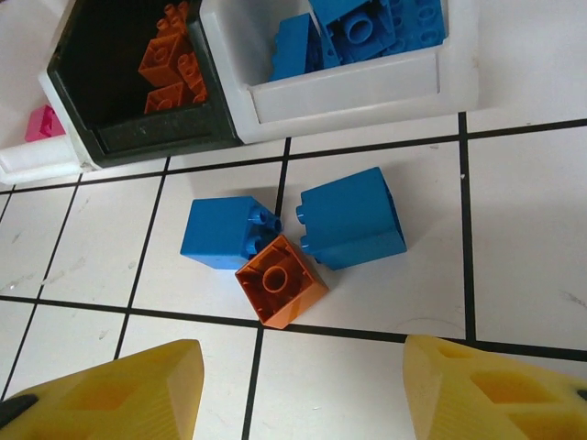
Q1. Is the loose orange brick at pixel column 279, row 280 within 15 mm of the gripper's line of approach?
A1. No

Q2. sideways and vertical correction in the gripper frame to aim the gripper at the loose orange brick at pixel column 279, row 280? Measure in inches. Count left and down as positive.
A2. [0.4, 1.2]

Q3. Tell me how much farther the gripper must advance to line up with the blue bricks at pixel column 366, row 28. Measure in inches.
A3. 5.3

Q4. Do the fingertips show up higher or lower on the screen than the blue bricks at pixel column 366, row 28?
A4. Lower

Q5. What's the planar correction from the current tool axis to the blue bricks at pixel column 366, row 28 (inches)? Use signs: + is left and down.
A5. [-1.3, -3.1]

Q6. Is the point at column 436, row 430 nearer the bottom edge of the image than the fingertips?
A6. Yes

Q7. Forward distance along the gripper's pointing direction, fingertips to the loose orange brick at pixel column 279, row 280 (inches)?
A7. 3.1

